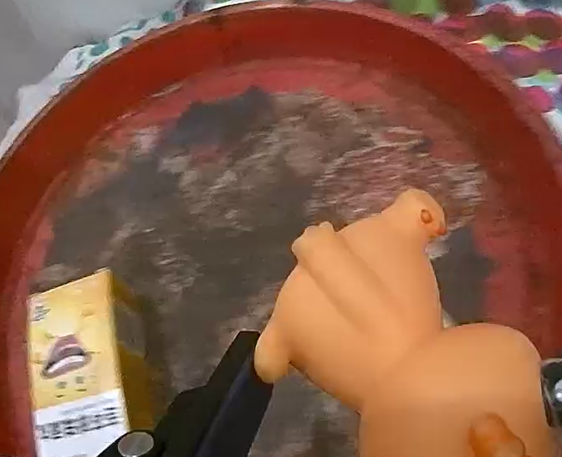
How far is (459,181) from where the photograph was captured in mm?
243

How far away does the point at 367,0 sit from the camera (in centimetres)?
30.4

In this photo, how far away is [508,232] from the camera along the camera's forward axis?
223 mm

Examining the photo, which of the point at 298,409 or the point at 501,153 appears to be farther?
the point at 501,153

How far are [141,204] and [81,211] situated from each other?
0.04m

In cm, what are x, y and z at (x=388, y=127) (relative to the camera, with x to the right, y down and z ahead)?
(5.7, -5.5, 27.1)

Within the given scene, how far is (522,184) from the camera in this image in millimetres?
225

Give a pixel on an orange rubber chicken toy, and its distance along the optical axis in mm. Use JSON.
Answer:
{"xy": [414, 359], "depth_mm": 93}

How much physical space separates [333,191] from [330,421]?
11.4cm

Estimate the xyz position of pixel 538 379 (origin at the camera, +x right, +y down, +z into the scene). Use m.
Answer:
(0.045, 0.028, 0.082)

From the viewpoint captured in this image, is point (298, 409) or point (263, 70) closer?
point (298, 409)

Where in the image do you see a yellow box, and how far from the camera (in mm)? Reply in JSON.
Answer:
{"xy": [75, 359], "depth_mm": 214}

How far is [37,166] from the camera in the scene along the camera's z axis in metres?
0.30

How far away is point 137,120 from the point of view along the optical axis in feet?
1.06

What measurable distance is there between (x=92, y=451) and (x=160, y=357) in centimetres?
6.0

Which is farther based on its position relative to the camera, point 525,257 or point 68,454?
point 525,257

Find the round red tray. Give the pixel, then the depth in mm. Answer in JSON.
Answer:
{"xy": [104, 108], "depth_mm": 320}

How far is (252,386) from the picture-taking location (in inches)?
4.07

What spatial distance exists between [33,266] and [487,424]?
0.920 ft

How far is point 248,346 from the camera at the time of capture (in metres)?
0.11
